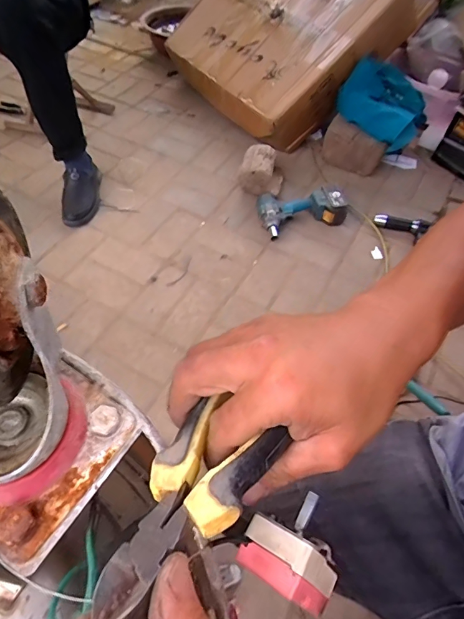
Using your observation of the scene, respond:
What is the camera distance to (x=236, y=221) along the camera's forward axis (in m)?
1.138

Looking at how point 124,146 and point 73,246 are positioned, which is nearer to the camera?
point 73,246

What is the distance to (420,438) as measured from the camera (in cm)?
50.8

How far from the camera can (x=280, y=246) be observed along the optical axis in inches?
42.55

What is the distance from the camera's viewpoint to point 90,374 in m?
0.245

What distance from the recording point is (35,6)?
871 mm

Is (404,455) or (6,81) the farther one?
(6,81)

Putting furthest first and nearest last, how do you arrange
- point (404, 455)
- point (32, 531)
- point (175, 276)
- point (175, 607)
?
point (175, 276)
point (404, 455)
point (32, 531)
point (175, 607)

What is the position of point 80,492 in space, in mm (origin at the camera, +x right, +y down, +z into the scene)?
(-76, 92, 206)

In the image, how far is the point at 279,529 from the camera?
203 mm

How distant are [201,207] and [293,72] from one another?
1.480 ft

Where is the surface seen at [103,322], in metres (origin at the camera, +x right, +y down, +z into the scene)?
(-0.299, 0.029, 0.943)

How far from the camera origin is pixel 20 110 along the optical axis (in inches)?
54.34

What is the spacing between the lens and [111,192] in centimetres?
118.8

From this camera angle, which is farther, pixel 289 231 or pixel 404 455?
pixel 289 231

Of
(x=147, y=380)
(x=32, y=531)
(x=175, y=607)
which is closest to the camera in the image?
(x=175, y=607)

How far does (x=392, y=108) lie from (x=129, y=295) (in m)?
0.901

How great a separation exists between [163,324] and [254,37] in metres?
0.923

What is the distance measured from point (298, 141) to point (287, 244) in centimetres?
43.4

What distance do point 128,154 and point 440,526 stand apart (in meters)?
1.249

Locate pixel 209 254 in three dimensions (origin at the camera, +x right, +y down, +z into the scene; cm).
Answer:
(-6.2, -14.8, 108.8)

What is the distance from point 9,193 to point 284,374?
1.231 meters

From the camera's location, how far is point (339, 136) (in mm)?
1178
